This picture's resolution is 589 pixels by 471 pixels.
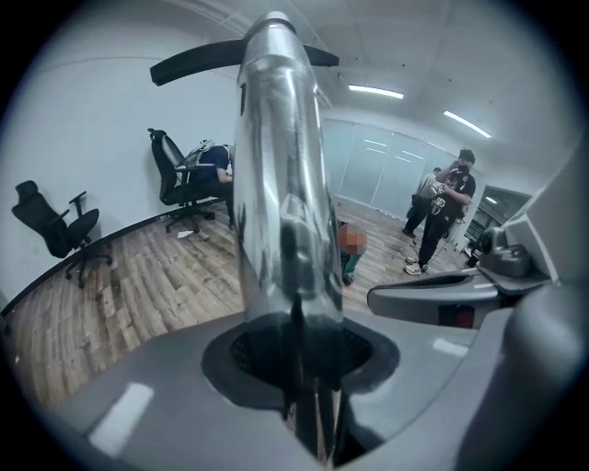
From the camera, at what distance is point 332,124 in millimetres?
3588

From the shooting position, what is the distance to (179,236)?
1.288 m

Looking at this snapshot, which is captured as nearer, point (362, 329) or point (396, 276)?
point (362, 329)

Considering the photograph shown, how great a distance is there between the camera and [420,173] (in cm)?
297.1

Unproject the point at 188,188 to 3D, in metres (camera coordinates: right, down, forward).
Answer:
(-1.195, -0.545, 1.263)

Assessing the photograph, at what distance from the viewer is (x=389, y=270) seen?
1.436m

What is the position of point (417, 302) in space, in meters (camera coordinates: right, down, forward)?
(0.091, 0.049, 0.080)

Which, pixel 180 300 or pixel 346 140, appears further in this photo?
pixel 346 140

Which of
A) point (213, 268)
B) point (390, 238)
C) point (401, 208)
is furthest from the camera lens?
point (401, 208)

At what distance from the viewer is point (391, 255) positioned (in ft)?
5.733

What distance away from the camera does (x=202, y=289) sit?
869 mm

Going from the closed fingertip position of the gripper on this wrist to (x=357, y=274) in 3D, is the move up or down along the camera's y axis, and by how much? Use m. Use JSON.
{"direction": "down", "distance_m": 0.323}

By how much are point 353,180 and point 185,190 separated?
427.2 cm

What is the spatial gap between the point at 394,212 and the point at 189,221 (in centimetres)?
498.3

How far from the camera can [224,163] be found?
4.081 ft

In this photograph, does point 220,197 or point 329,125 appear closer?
point 220,197

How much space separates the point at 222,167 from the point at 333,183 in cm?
382.3

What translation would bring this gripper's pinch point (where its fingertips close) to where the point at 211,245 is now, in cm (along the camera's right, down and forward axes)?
(-88.4, 2.8, 118.9)

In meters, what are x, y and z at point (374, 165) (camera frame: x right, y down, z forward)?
(2.299, -2.144, 3.535)

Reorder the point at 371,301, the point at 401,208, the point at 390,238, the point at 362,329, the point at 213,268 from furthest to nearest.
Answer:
the point at 401,208
the point at 390,238
the point at 213,268
the point at 371,301
the point at 362,329

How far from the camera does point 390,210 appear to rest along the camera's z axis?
378.2 centimetres

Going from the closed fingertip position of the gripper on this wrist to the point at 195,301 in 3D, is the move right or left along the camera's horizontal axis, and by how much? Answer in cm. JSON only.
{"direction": "left", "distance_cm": 69.3}

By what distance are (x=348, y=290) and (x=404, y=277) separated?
86.0 centimetres

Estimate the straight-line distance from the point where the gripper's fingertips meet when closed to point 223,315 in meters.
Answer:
0.910

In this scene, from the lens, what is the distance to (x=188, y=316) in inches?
26.40

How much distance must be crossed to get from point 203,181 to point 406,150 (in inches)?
188.33

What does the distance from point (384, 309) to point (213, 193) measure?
1.670m
